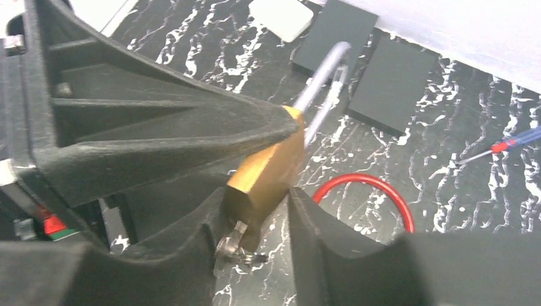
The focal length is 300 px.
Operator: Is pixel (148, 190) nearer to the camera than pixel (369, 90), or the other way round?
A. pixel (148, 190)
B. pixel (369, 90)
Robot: A
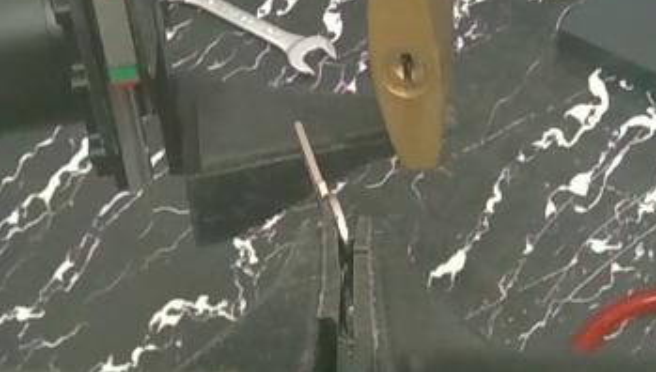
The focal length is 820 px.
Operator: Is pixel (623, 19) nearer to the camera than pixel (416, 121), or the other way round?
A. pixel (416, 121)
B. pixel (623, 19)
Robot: A
